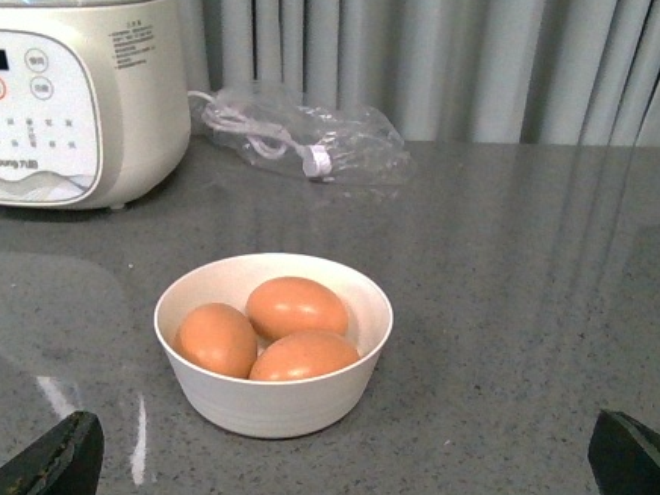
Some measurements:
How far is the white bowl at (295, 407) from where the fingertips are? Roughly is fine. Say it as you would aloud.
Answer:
Seventeen centimetres
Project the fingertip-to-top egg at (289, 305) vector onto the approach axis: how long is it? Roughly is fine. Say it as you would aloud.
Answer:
Twenty centimetres
